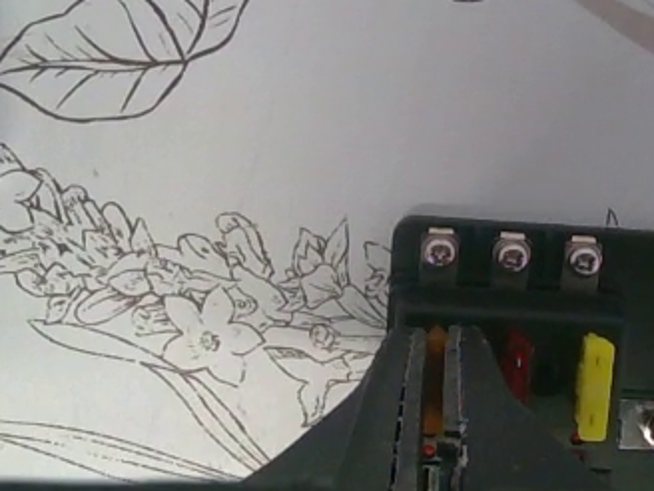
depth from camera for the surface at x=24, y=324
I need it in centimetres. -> 18.0 centimetres.
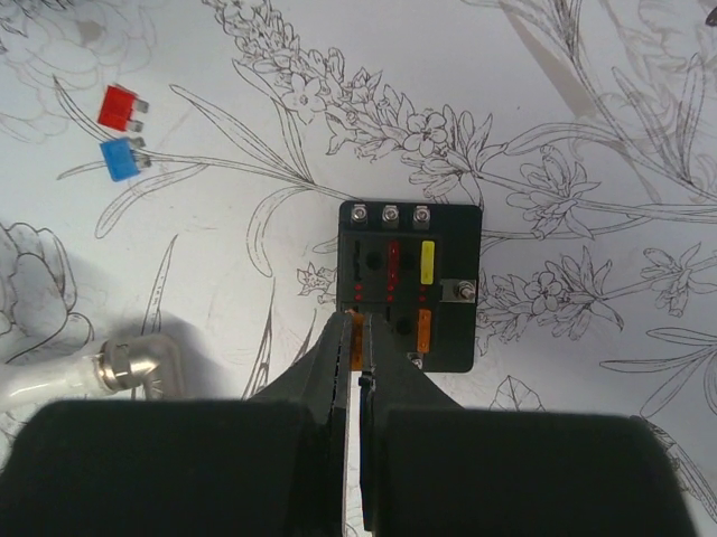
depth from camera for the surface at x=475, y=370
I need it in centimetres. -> 23.1 centimetres.
